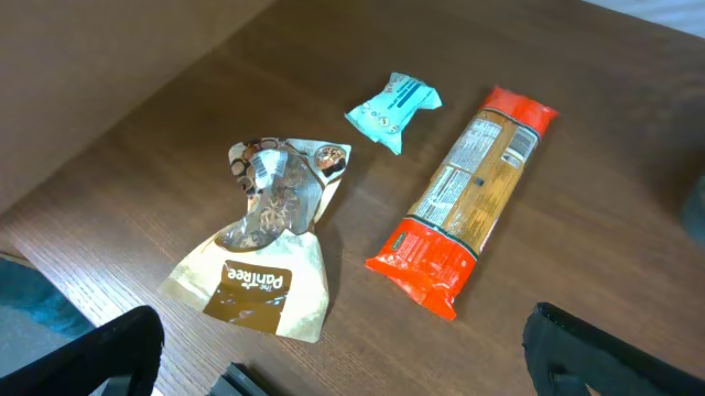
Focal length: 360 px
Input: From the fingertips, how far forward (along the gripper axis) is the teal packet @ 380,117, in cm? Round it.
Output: 35 cm
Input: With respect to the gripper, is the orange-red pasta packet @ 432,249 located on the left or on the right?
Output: right
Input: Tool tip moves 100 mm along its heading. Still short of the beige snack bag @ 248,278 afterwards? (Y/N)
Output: Y
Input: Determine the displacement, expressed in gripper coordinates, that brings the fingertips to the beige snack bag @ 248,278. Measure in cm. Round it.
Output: left by 10 cm, down by 15 cm, forward by 21 cm
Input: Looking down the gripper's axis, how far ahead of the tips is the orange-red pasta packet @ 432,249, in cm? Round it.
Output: 22 cm
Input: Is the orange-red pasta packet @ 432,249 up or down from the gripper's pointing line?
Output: down
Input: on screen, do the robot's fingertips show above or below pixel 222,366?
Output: above
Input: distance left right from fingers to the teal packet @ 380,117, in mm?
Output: right by 32 mm
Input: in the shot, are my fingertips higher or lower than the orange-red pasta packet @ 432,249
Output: lower
